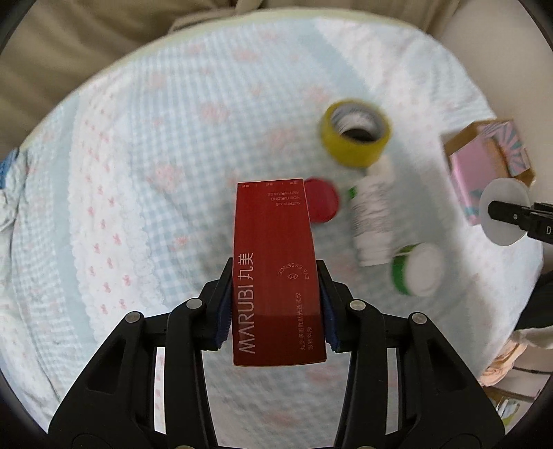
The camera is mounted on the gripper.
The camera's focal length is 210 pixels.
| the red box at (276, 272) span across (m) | 0.037 |
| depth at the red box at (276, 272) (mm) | 90 |
